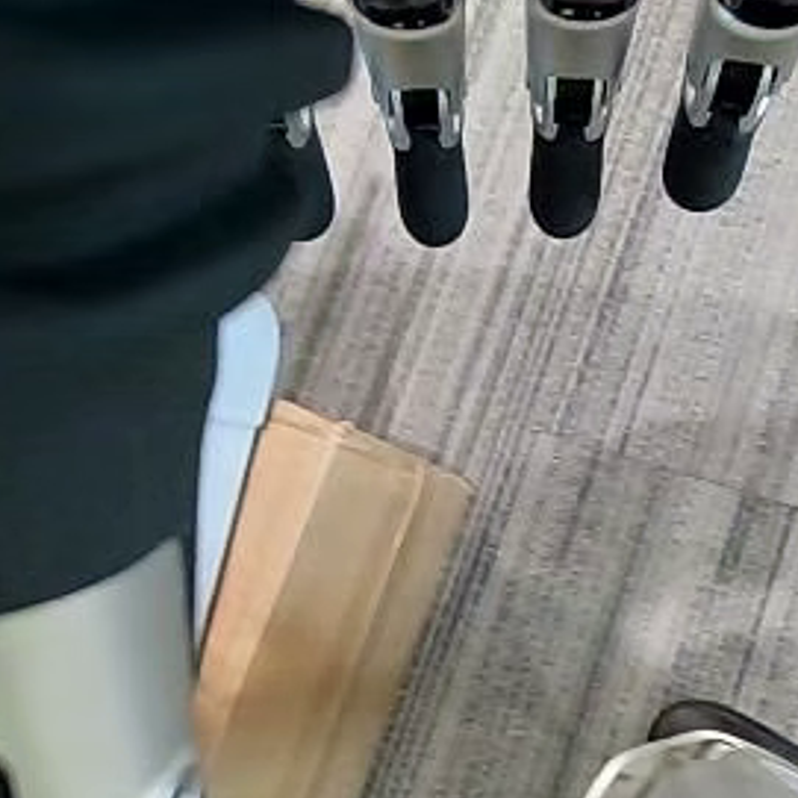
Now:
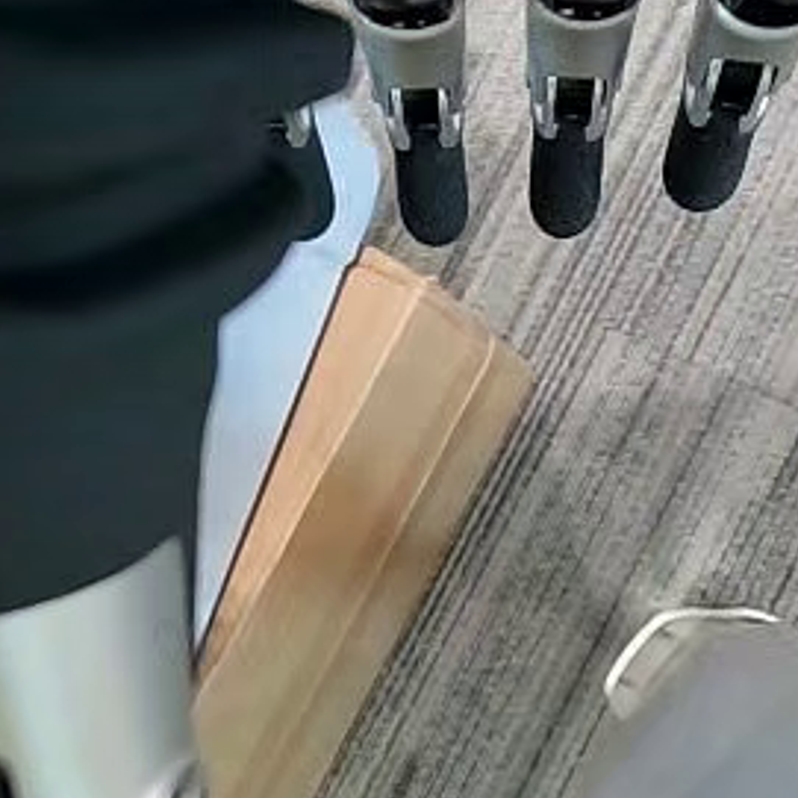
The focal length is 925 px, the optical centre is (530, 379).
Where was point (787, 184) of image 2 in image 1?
[689, 272]
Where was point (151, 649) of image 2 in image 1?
on the gripper
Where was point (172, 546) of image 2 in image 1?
on the gripper
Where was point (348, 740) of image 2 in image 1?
out of view
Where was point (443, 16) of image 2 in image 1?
on the gripper
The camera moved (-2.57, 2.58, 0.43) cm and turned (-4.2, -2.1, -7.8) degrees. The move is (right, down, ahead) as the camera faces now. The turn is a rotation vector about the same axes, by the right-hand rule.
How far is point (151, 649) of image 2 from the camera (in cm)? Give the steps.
Match in image 1: it moves with the camera, so can't triangulate
Estimated depth ≈ 7.2 cm
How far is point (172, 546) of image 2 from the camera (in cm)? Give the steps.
Match in image 1: it moves with the camera, so can't triangulate
Estimated depth ≈ 7.1 cm
